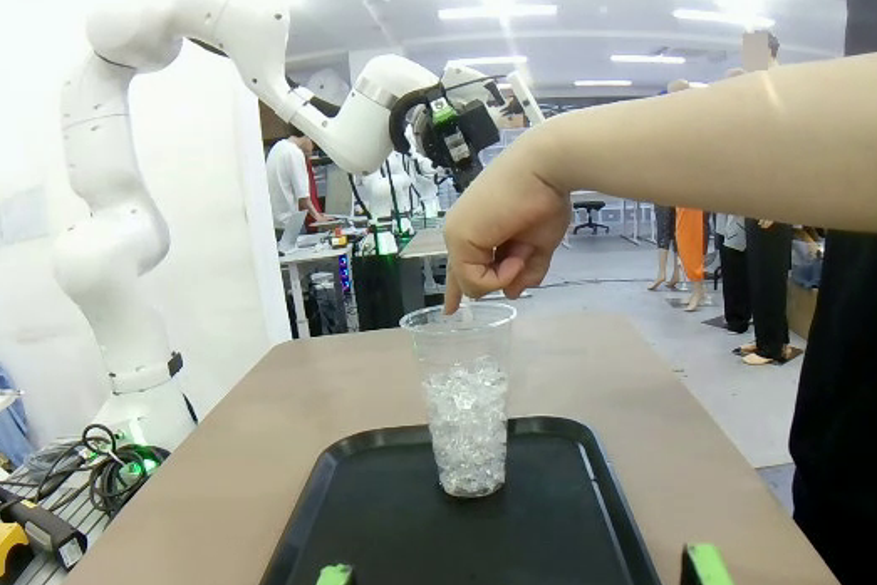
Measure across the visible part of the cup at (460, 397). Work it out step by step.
True size ≈ 15.1 cm
Opposite edges: (460, 304), (460, 496)
Apparent size = 496 - 304 = 192 px
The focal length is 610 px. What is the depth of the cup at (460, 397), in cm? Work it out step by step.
Depth = focal length × true size / apparent size = 610 × 15.1 / 192 = 48.0 cm
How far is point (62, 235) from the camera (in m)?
0.694
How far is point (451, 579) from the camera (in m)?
0.382
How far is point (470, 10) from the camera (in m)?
4.685
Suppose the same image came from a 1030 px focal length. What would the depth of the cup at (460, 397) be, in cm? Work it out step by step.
Depth = focal length × true size / apparent size = 1030 × 15.1 / 192 = 81.0 cm
